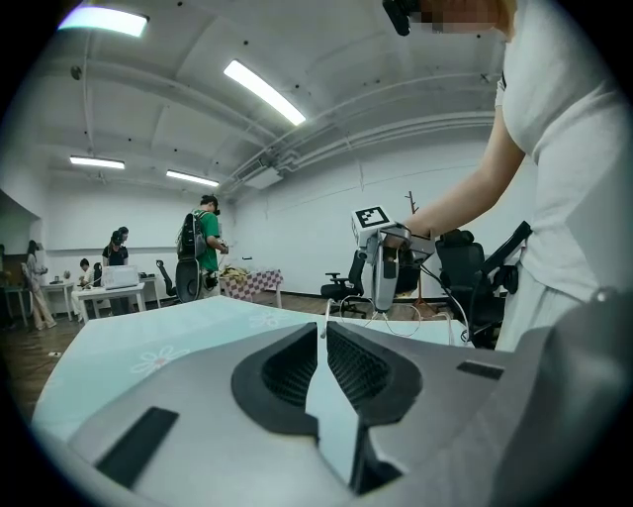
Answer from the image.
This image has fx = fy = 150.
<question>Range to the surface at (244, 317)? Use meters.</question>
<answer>0.5 meters</answer>
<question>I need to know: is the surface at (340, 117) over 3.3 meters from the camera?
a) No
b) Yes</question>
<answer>a) No</answer>
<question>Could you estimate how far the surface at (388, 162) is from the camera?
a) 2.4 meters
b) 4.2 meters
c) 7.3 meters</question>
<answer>a) 2.4 meters</answer>
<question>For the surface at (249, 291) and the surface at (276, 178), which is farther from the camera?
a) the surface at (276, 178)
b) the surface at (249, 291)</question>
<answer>a) the surface at (276, 178)</answer>
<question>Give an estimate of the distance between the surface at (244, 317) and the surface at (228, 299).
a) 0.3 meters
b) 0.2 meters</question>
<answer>a) 0.3 meters</answer>
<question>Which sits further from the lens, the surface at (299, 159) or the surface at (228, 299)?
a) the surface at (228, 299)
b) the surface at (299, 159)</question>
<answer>b) the surface at (299, 159)</answer>
